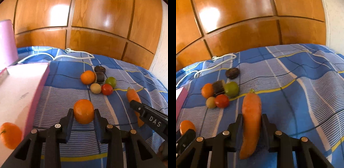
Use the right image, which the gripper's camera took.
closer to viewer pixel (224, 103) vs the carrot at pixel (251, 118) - the carrot at pixel (251, 118)
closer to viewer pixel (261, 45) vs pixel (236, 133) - pixel (236, 133)
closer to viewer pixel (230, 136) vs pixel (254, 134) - pixel (230, 136)
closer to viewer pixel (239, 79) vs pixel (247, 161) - pixel (247, 161)
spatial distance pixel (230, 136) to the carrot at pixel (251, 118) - 41 millimetres
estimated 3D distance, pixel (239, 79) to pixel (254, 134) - 167 millimetres
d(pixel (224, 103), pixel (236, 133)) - 96 millimetres
